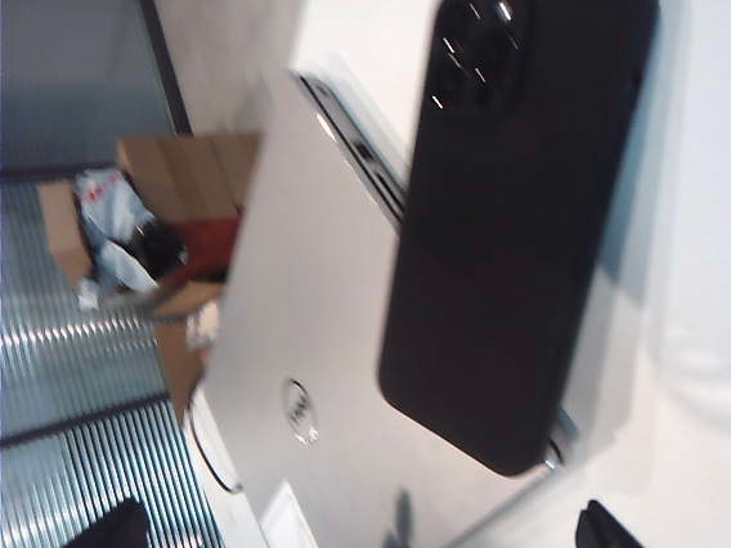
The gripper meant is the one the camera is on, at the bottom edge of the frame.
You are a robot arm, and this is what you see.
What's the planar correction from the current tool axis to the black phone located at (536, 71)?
4.2 cm to the right; 4.5 cm up

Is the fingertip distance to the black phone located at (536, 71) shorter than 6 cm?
Nope

